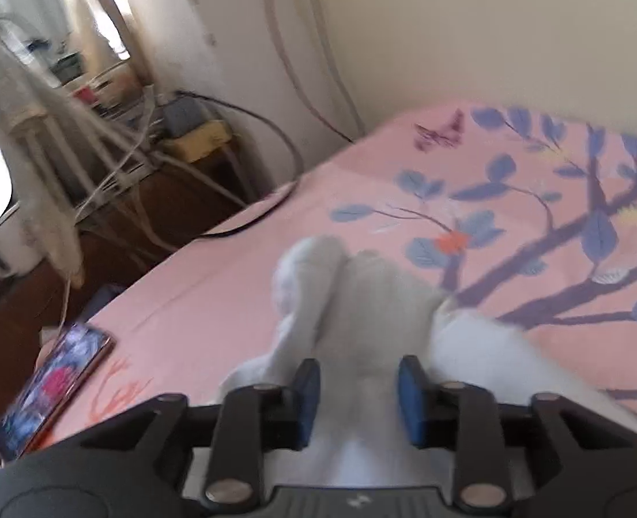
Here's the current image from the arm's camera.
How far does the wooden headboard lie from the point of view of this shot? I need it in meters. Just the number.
Not visible

Say the depth of the point at 248,414. I need it in meters. Just the number.
0.081

Find a pink floral bed sheet. Give the pixel, then the depth in meters.
625,196, 0.230 meters

the depth at the phone? I need it in meters. Just the number.
0.304

